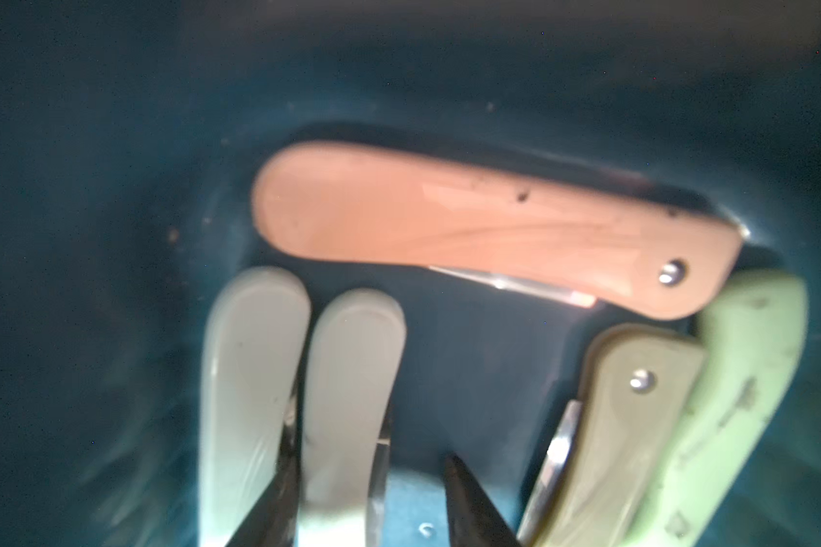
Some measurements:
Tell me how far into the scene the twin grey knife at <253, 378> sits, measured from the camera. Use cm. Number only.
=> 8.0
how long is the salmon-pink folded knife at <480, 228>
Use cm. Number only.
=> 9.9
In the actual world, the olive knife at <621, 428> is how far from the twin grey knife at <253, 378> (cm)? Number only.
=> 9.3
